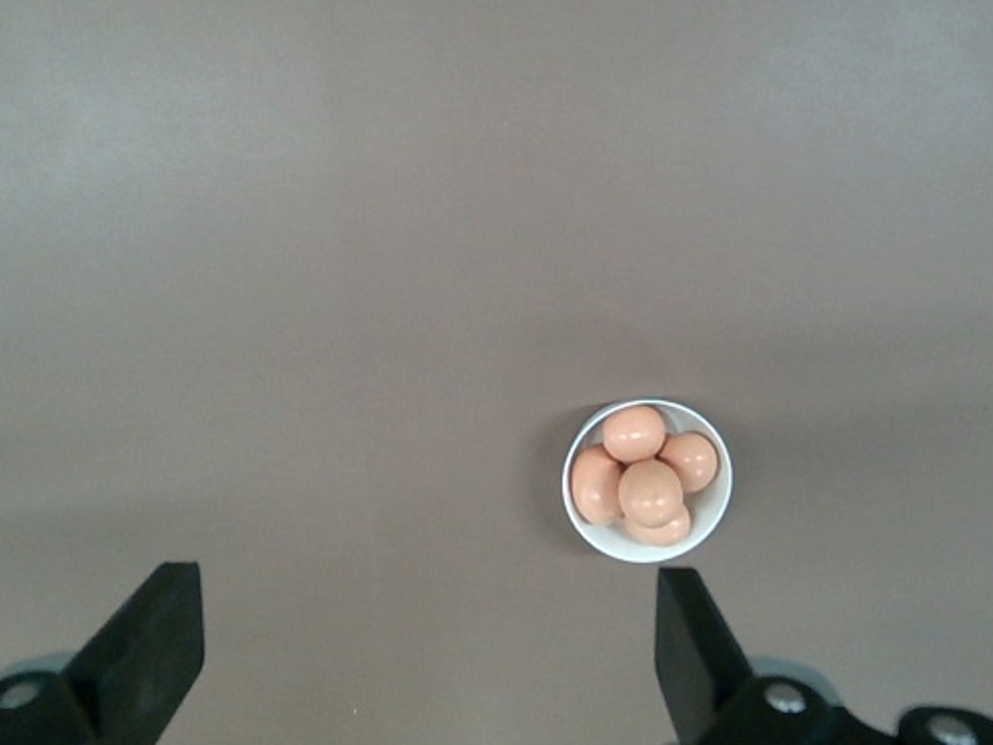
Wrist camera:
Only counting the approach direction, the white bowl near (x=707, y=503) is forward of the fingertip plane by 14.7 inches.
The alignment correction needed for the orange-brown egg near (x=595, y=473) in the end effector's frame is 3.5 inches to the right and 4.1 inches down.
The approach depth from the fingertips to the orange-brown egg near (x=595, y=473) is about 14.4 inches.
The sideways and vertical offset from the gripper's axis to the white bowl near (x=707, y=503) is 6.7 inches to the right and 5.1 inches down.
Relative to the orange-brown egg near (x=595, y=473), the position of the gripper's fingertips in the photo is lower.
